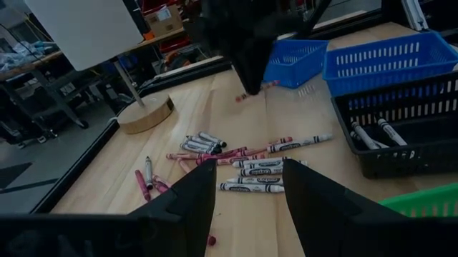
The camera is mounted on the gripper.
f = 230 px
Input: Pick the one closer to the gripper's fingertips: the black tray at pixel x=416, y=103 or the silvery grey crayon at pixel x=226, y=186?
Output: the silvery grey crayon
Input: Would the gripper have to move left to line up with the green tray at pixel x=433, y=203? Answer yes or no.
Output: no
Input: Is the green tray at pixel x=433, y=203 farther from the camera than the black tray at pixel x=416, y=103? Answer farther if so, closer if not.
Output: closer
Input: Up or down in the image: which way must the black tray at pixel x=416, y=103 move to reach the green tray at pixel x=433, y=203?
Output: down
